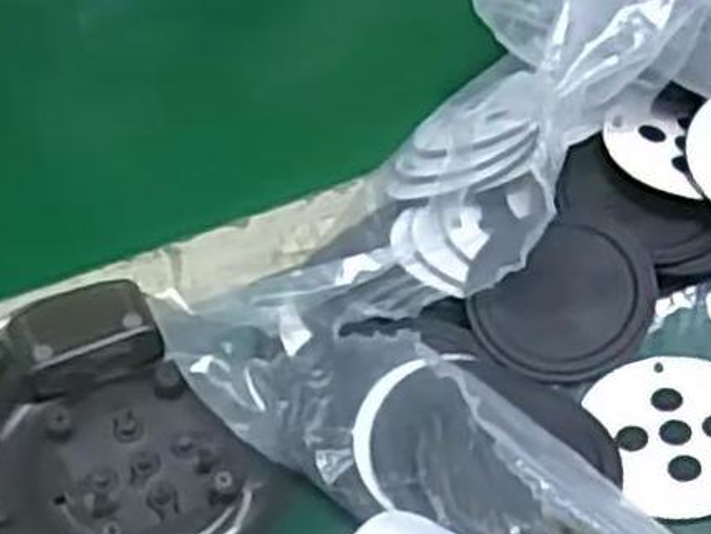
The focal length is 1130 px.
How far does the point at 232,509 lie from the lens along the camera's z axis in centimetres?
35.0

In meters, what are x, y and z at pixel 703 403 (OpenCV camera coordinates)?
(0.111, 0.043, 0.348)

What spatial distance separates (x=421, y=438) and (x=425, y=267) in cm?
7.9

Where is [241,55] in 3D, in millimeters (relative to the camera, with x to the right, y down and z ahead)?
(-87, -163, 931)

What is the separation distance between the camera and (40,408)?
366 mm

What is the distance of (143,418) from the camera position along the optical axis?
36.7 centimetres

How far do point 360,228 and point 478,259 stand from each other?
2.00 inches

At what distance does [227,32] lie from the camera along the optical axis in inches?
35.83

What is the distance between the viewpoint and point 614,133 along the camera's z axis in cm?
40.6

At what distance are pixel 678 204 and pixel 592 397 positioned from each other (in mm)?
77

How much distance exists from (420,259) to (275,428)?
0.268ft

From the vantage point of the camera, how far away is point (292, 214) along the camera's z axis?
44.8 centimetres

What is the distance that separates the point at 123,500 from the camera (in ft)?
1.145

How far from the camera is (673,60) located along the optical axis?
0.397 metres

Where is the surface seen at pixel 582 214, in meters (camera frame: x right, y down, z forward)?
(0.079, -0.017, 0.389)

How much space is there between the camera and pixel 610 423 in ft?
1.144
